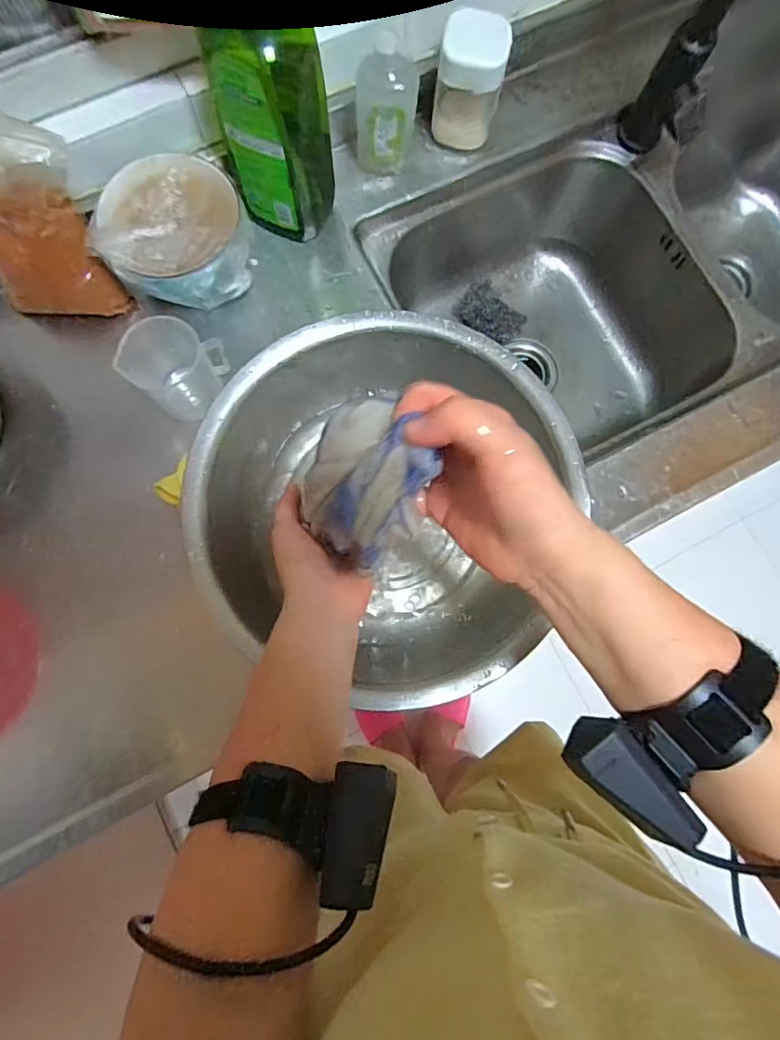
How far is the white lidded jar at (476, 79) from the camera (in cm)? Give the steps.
Edges: (484, 9), (455, 151)
Actual span ≈ 15.7 cm
Apparent span = √((484 − 455)² + (151 − 9)²) = 145 px
Focal length ≈ 520 px
Distance = focal length × actual span ÷ apparent span = 520 × 15.7 ÷ 145 = 56.3 cm
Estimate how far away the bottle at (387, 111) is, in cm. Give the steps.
Edges: (386, 30), (386, 175)
Actual span ≈ 15.3 cm
Apparent span = 175 − 30 = 145 px
Distance = focal length × actual span ÷ apparent span = 520 × 15.3 ÷ 145 = 54.9 cm
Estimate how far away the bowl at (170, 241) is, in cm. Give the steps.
Edges: (90, 232), (250, 233)
Actual span ≈ 16.0 cm
Apparent span = √((250 − 90)² + (233 − 232)²) = 160 px
Distance = focal length × actual span ÷ apparent span = 520 × 16.0 ÷ 160 = 52.0 cm
